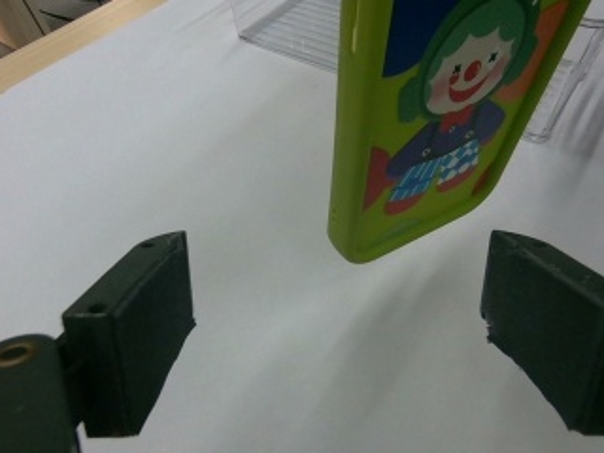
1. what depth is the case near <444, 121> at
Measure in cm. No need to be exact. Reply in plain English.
From where the picture was taken, the case near <444, 121> is about 13 centimetres away.
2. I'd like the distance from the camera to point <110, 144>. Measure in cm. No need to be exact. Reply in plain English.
Point <110, 144> has a depth from the camera of 28 centimetres.
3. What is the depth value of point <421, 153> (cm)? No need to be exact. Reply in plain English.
Looking through the camera, point <421, 153> is about 13 centimetres away.
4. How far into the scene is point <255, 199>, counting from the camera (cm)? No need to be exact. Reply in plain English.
The depth of point <255, 199> is 24 centimetres.
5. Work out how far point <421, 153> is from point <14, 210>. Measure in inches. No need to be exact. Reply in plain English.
The actual distance between point <421, 153> and point <14, 210> is close to 9 inches.
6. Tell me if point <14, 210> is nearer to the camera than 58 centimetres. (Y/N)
Y.
